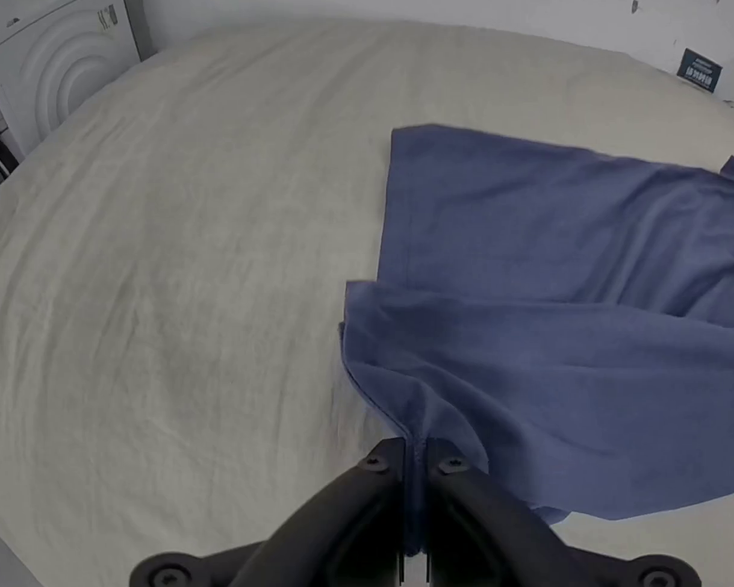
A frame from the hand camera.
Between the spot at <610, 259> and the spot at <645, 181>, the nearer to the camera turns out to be the spot at <610, 259>.
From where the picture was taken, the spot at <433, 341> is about 18.3 cm away.
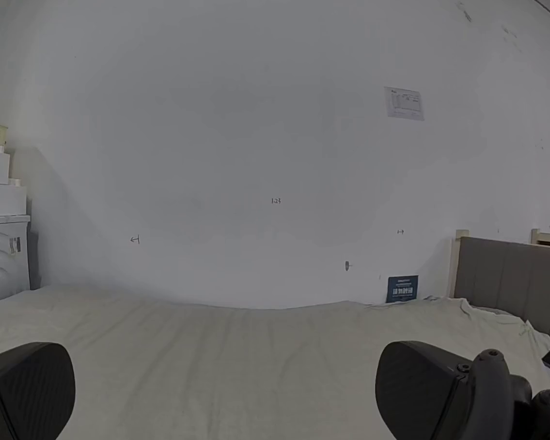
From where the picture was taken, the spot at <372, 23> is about 122.2 cm away.
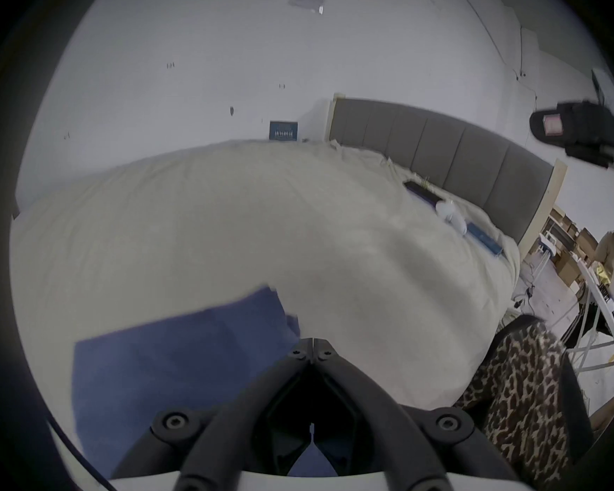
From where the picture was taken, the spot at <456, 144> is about 49.1 cm away.
